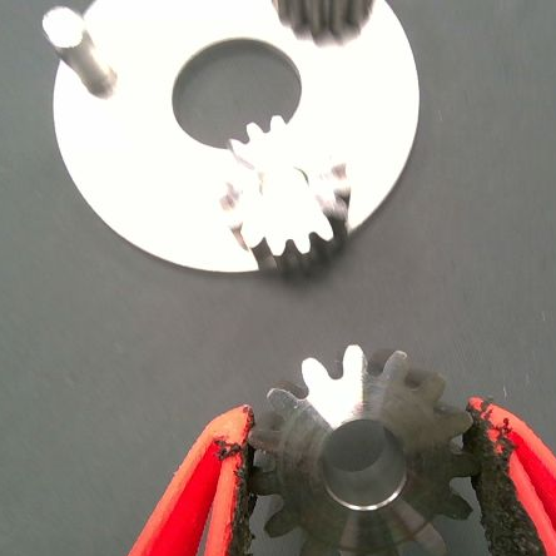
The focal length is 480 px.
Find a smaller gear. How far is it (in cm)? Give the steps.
Location: (357, 470)
Edge pixels: (348, 349), (372, 554)
Size in pixels = sqrt((372 - 348)**2 + (554 - 349)**2) = 206 px
Physical size ~ 3.5 cm
Distance from the camera = focal length * physical size / size in pixels = 480 * 3.5 / 206 = 8.2 cm
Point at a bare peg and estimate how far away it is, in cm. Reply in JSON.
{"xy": [74, 43], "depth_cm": 16.5}
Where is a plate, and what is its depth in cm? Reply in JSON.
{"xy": [138, 188], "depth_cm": 18.2}
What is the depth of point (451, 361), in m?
0.170
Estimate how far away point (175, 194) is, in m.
0.181
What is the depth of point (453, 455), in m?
0.085
